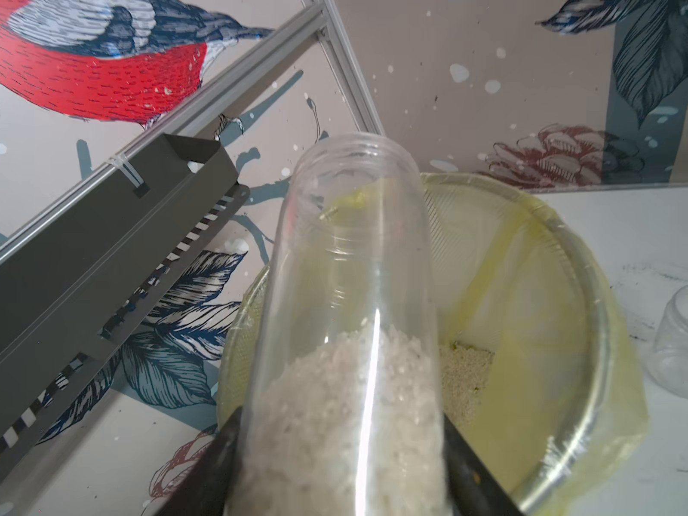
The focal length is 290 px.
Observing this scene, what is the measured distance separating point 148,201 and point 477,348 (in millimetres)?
456

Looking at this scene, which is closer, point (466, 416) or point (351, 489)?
point (351, 489)

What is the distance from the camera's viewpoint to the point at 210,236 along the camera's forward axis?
29.8 centimetres

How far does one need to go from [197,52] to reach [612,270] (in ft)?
2.179

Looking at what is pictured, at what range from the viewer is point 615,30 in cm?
38.5

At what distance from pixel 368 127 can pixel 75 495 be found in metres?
0.761

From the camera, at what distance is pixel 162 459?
0.425m

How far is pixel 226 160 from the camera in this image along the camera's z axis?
0.960 feet

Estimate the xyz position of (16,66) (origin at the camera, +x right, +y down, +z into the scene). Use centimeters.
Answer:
(-34.2, -18.7, 28.8)

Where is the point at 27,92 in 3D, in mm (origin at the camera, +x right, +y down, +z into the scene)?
(-337, -165, 295)

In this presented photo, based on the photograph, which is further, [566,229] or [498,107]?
[498,107]

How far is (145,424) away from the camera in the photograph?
40.6 cm

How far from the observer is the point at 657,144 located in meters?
0.470

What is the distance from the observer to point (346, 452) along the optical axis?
0.065 meters

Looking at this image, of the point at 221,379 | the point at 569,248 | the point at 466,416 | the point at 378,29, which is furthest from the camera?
the point at 378,29

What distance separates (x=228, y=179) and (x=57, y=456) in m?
0.373

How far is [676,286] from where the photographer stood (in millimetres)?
373
